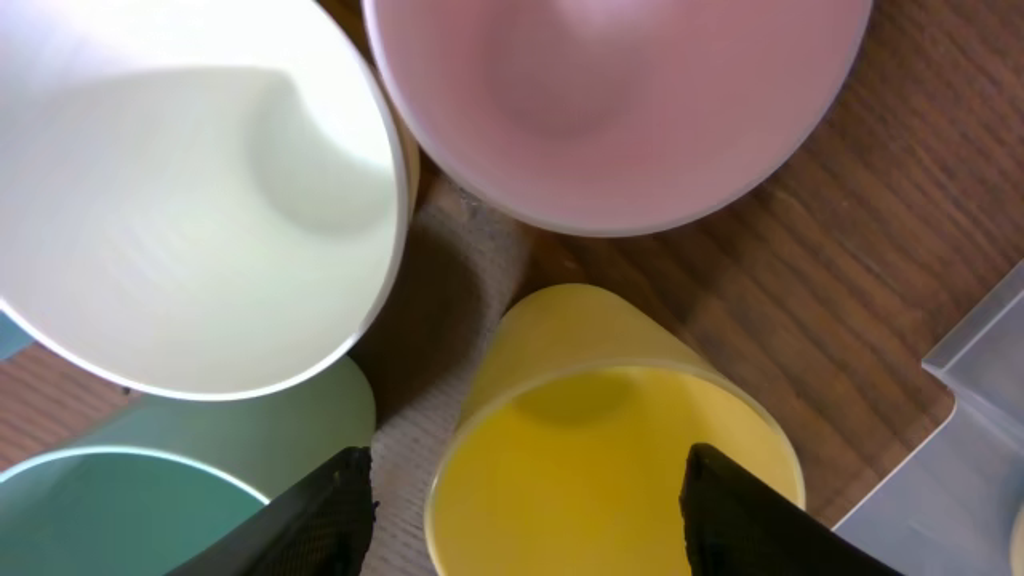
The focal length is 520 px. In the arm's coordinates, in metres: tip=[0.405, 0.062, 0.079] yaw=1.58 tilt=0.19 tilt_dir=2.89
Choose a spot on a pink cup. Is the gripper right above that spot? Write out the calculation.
Pink cup: pixel (610, 111)
Where the gripper would land: (500, 325)
Offset right in the picture ≈ 0.035 m
Offset up in the picture ≈ 0.069 m
Picture right, in the arm's axes = (cos(yaw), sin(yaw)) = (cos(1.58), sin(1.58)) = (-0.009, 1.000)
Picture up, in the arm's axes = (-sin(yaw), cos(yaw)) = (-1.000, -0.009)
Move = offset right × picture right + offset up × picture up = 0.035 × (-0.009, 1.000) + 0.069 × (-1.000, -0.009) = (-0.069, 0.034) m
Target = tip + move = (0.405, 0.062) + (-0.069, 0.034) = (0.336, 0.096) m
Distance to move = √((-0.069)² + 0.034²) = 0.077 m
Lined up (within 0.02 m)? 0.077 ≥ 0.02, so no
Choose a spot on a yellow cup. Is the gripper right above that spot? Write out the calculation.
Yellow cup: pixel (596, 400)
Where the gripper would land: (500, 325)
Offset right in the picture ≈ 0.035 m
Offset up in the picture ≈ -0.032 m
Picture right, in the arm's axes = (cos(yaw), sin(yaw)) = (cos(1.58), sin(1.58)) = (-0.009, 1.000)
Picture up, in the arm's axes = (-sin(yaw), cos(yaw)) = (-1.000, -0.009)
Move = offset right × picture right + offset up × picture up = 0.035 × (-0.009, 1.000) + (-0.032) × (-1.000, -0.009) = (0.032, 0.035) m
Target = tip + move = (0.405, 0.062) + (0.032, 0.035) = (0.437, 0.097) m
Distance to move = √(0.032² + 0.035²) = 0.047 m
Lined up (within 0.02 m)? 0.047 ≥ 0.02, so no
